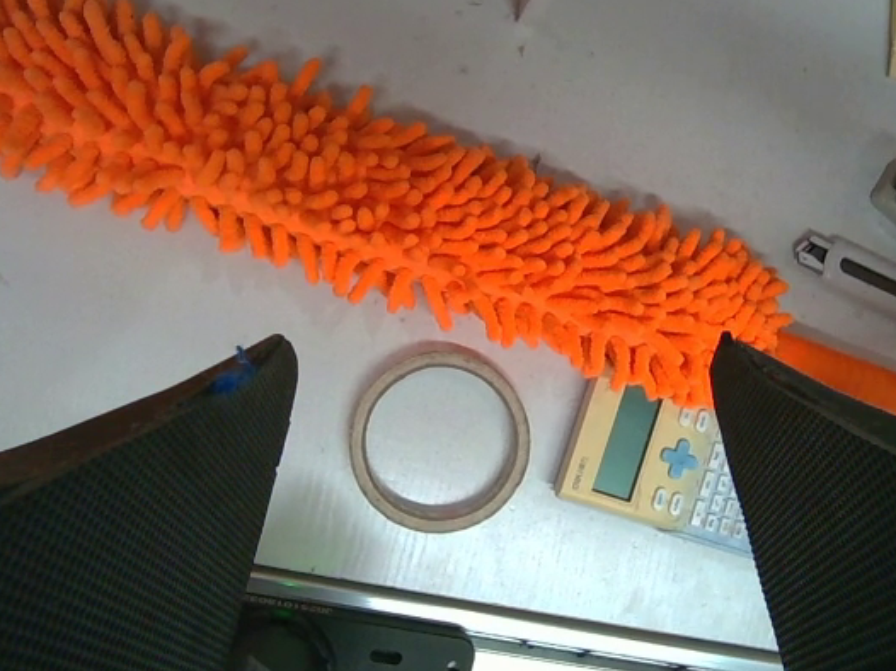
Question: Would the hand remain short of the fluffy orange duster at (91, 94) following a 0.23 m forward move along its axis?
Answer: Nope.

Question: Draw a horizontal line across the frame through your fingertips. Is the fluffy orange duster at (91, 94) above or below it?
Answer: The fluffy orange duster at (91, 94) appears above the fingertips in the frame.

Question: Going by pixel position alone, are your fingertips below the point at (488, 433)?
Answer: Nope.

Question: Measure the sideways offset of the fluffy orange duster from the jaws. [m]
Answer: Around 0.182 m to the left.

